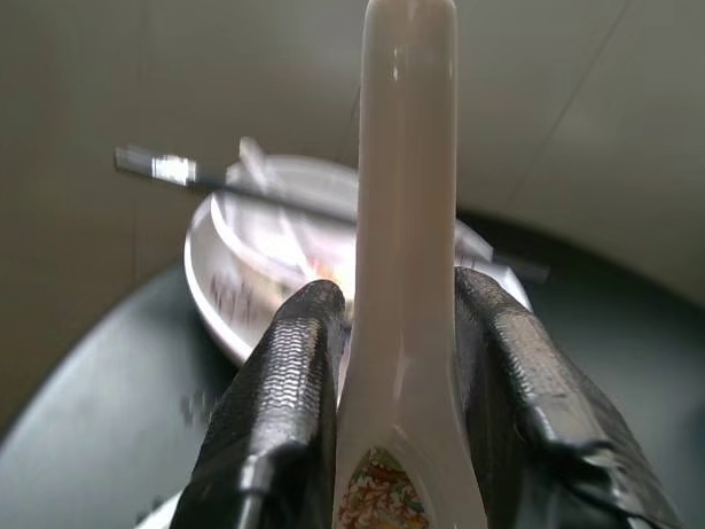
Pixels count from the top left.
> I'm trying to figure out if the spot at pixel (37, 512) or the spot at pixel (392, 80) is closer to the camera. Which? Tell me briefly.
the spot at pixel (392, 80)
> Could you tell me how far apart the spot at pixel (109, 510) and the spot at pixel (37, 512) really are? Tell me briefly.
Somewhere around 23 mm.
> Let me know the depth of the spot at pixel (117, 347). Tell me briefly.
Somewhere near 229 mm.
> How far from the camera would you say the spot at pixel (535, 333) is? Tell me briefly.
Looks like 70 mm.
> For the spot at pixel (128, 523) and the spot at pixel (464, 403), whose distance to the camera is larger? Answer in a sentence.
That would be the spot at pixel (128, 523).
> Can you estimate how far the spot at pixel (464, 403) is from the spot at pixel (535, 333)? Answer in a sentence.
The distance is about 22 mm.
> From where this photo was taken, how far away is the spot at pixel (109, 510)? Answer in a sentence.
I'd estimate 172 mm.
